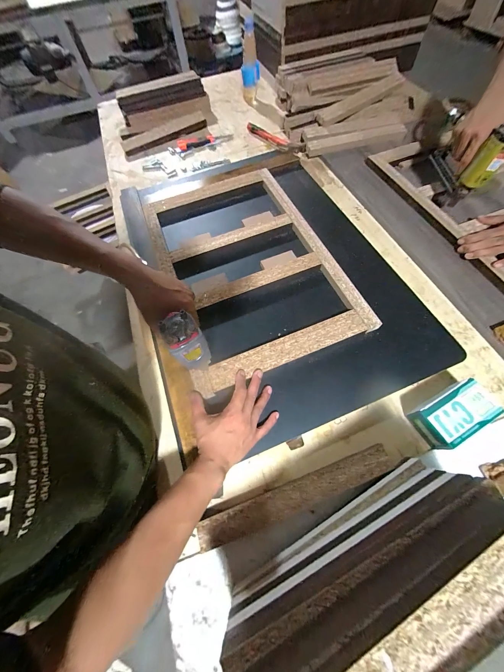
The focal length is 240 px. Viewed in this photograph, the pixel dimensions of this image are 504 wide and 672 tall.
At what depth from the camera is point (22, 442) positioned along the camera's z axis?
17.3cm

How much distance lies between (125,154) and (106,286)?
108.9 centimetres

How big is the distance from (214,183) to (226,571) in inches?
33.58

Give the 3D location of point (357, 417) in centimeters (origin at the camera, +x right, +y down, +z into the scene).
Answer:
(18.5, 14.3, 41.5)

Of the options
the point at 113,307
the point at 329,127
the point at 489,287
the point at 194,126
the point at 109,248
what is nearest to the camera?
the point at 109,248

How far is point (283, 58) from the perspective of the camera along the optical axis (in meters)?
0.863

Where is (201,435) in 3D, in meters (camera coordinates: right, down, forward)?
(-0.076, 0.151, 0.358)

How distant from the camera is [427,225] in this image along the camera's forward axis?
0.590m

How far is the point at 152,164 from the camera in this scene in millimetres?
799

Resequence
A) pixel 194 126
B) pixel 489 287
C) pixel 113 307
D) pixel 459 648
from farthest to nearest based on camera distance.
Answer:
pixel 113 307 → pixel 194 126 → pixel 489 287 → pixel 459 648

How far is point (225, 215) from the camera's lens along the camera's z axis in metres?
0.649

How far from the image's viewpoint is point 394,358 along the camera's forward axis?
445 mm

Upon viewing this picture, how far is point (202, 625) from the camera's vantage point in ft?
1.034

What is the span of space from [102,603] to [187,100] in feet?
4.276

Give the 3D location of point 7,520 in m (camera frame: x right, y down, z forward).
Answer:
(-0.157, 0.118, 0.151)

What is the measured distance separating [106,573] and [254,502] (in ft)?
0.637

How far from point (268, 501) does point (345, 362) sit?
0.268 metres

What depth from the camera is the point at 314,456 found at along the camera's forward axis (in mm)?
392

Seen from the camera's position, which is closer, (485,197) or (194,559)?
(194,559)

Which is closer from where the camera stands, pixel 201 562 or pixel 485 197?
pixel 201 562

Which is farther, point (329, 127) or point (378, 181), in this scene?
point (329, 127)

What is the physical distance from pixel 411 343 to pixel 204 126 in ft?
3.307

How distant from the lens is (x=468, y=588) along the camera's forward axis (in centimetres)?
17.1
